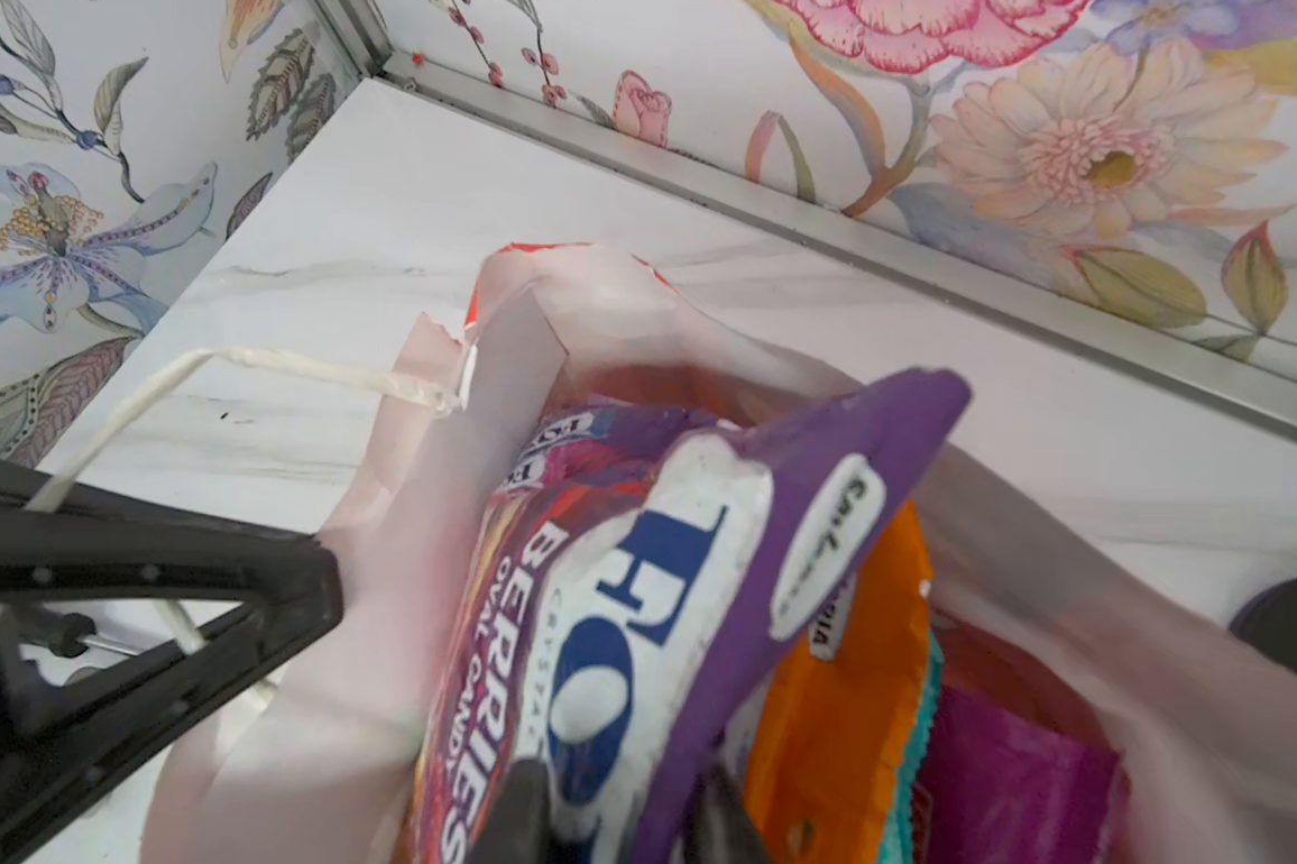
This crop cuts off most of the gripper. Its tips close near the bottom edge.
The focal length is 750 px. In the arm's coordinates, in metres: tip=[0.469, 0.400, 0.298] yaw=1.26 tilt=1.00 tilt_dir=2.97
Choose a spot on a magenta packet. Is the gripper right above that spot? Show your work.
Magenta packet: pixel (1015, 840)
Spot straight below the gripper: (600, 800)
Gap right in the picture ≈ 0.074 m
Gap up in the picture ≈ -0.007 m
Picture right, in the arm's axes = (cos(yaw), sin(yaw)) = (cos(1.26), sin(1.26)) = (0.306, 0.952)
Picture up, in the arm's axes = (-sin(yaw), cos(yaw)) = (-0.952, 0.306)
Move = gap right * picture right + gap up * picture up = 0.074 * (0.306, 0.952) + (-0.007) * (-0.952, 0.306) = (0.029, 0.068) m
Goal = tip + move = (0.469, 0.400) + (0.029, 0.068) = (0.498, 0.468) m
Distance to move = sqrt(0.029^2 + 0.068^2) = 0.074 m
Lined up (within 0.02 m)? 0.074 >= 0.02, so no
